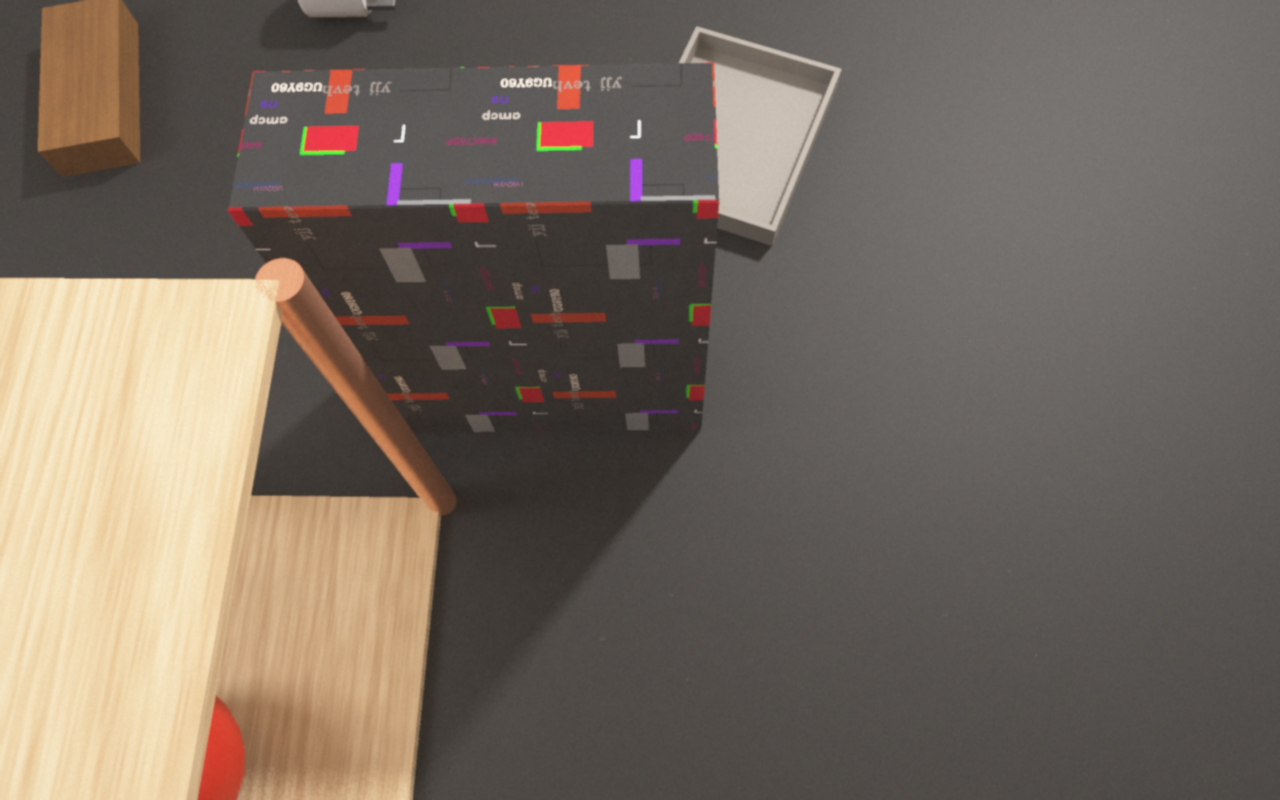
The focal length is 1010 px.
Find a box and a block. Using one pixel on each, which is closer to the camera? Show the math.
Box: at (500, 234), depth ≈ 35.5 cm
Block: at (89, 87), depth ≈ 60.4 cm
Compare the depths: 35.5 < 60.4
Closer to the camera: box
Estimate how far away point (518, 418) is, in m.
0.521
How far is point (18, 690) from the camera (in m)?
0.262
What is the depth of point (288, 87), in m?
0.360
